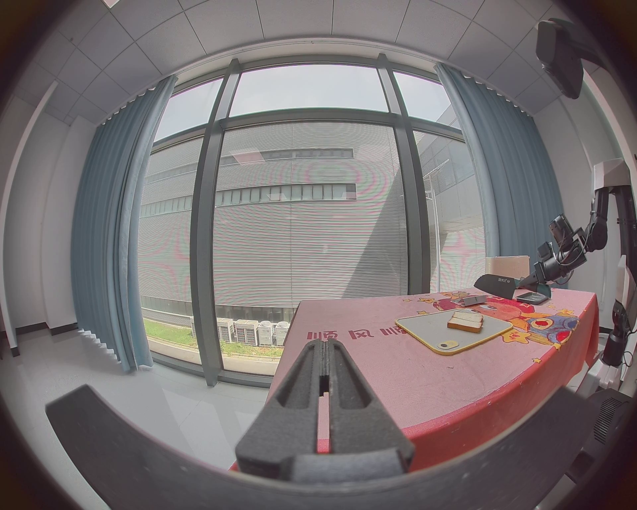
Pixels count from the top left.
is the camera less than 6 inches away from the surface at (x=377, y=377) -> nope
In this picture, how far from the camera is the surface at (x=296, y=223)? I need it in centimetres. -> 113.0
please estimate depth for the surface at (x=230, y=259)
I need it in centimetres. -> 113.2
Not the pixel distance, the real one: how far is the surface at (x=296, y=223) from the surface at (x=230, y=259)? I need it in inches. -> 20.8
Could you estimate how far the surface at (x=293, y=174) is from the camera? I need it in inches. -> 44.4
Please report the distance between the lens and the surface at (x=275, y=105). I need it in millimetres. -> 1122
